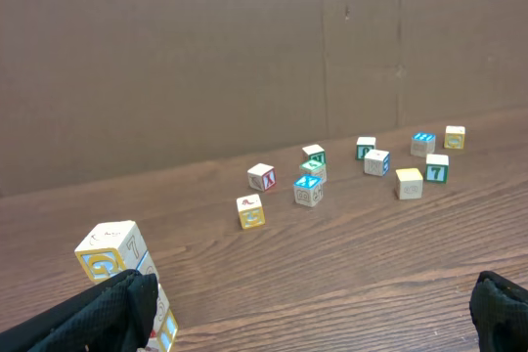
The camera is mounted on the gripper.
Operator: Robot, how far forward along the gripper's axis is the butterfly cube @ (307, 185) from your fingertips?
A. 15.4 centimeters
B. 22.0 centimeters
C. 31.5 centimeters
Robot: C. 31.5 centimeters
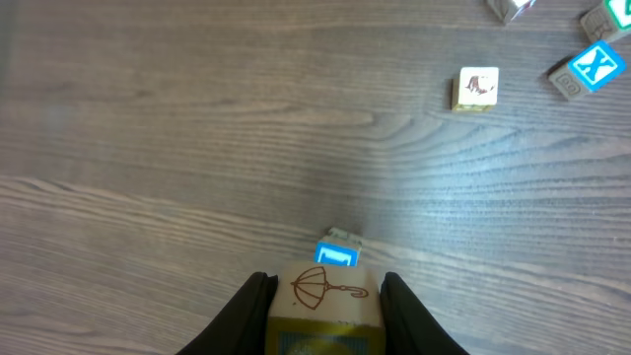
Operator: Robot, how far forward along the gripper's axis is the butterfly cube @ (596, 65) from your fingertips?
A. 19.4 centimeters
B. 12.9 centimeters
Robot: A. 19.4 centimeters
